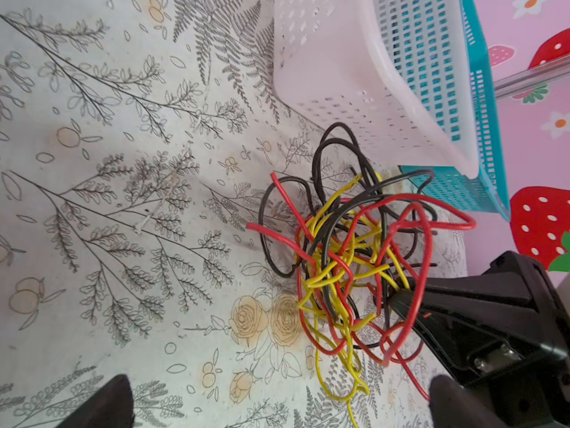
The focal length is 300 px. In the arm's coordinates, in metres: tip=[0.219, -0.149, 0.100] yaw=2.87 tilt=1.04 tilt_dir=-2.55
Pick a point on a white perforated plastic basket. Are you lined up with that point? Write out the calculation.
White perforated plastic basket: pixel (369, 26)
Spot straight below the gripper: (145, 359)
Error right in the picture ≈ 0.046 m
Error up in the picture ≈ 0.150 m
Picture right, in the arm's axes = (cos(yaw), sin(yaw)) = (cos(2.87), sin(2.87)) = (-0.963, 0.268)
Picture up, in the arm's axes = (-sin(yaw), cos(yaw)) = (-0.268, -0.963)
Move = error right × picture right + error up × picture up = 0.046 × (-0.963, 0.268) + 0.150 × (-0.268, -0.963) = (-0.084, -0.132) m
Goal = tip + move = (0.219, -0.149) + (-0.084, -0.132) = (0.135, -0.281) m
Length of the move = √((-0.084)² + (-0.132)²) = 0.156 m
Lined up (within 0.02 m)? 0.156 ≥ 0.02, so no
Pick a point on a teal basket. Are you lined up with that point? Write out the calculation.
Teal basket: pixel (486, 191)
Spot straight below the gripper: (145, 359)
Error right in the picture ≈ 0.378 m
Error up in the picture ≈ 0.150 m
Picture right, in the arm's axes = (cos(yaw), sin(yaw)) = (cos(2.87), sin(2.87)) = (-0.963, 0.268)
Picture up, in the arm's axes = (-sin(yaw), cos(yaw)) = (-0.268, -0.963)
Move = error right × picture right + error up × picture up = 0.378 × (-0.963, 0.268) + 0.150 × (-0.268, -0.963) = (-0.404, -0.043) m
Goal = tip + move = (0.219, -0.149) + (-0.404, -0.043) = (-0.185, -0.192) m
Length of the move = √((-0.404)² + (-0.043)²) = 0.406 m
Lined up (within 0.02 m)? 0.406 ≥ 0.02, so no
